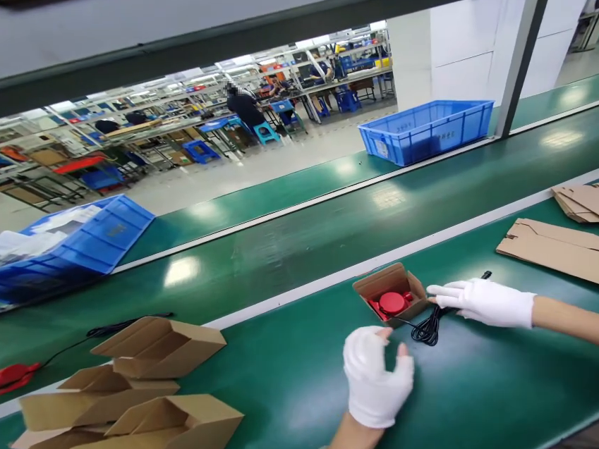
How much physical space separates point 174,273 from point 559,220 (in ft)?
3.685

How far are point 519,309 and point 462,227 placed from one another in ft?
0.980

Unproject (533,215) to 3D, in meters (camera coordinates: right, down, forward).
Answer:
(0.558, -0.032, 0.401)

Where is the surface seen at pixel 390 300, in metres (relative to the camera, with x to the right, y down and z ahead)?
(0.155, 0.176, 0.353)

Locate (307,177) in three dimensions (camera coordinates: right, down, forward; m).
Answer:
(0.058, -0.342, 1.281)

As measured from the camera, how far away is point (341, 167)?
118.9 cm

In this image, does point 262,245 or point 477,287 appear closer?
point 477,287

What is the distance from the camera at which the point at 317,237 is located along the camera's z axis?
2.266 ft

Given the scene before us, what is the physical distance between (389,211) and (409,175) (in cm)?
28.8

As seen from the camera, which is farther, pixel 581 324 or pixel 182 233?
pixel 182 233

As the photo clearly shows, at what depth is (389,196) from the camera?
733 millimetres

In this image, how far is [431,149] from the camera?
2.638 ft

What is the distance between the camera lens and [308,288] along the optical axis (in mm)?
541

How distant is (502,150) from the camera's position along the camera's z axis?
2.461ft

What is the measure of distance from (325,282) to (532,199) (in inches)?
24.38

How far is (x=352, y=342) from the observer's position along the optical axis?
28.5 centimetres

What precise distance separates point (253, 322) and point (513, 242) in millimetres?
617

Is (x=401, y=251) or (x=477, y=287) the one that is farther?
(x=401, y=251)

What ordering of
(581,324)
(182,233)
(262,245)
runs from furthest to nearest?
(182,233) > (262,245) > (581,324)

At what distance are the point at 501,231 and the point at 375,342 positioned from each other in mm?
442

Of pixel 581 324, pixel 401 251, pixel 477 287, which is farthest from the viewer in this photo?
pixel 401 251

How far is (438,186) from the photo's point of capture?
0.704 meters

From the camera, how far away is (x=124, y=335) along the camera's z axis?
0.463 m
